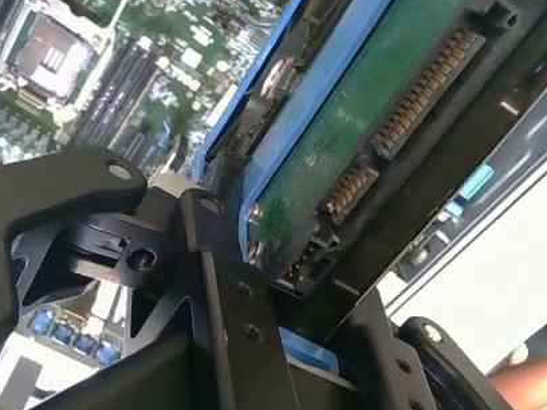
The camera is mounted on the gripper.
Operator: What's the distance to the spot at pixel (377, 336) from the camera position?
A: 19.3 cm
B: 3.1 cm
C: 5.7 cm
D: 10.4 cm
Robot: D
Operator: What is the depth value of the disk at pixel (384, 113)?
A: 9.9 cm
B: 5.6 cm
Robot: A
Operator: the spot at pixel (216, 86) further than 100 cm from cam
A: Yes
B: No
Robot: B
Operator: I'd like the distance from the camera to the spot at pixel (435, 15).
A: 15.0 cm
B: 9.6 cm
C: 6.2 cm
D: 4.0 cm
Robot: B
Operator: Checking: how far is the spot at pixel (26, 15) from the disk at pixel (384, 113)?
A: 8.6 cm
B: 42.5 cm
C: 14.7 cm
D: 25.0 cm
Robot: B
Operator: How far does the spot at pixel (366, 299) lie from the point of view of this shot?
A: 12.0 cm
B: 6.6 cm
Robot: A
Operator: Using depth, how far is the spot at pixel (377, 336) from the spot at pixel (366, 299)?
A: 3.2 cm
B: 1.6 cm
Robot: B
Operator: Guess how far the spot at pixel (26, 15) is from the lens.
A: 43.1 cm
B: 83.8 cm
Robot: A
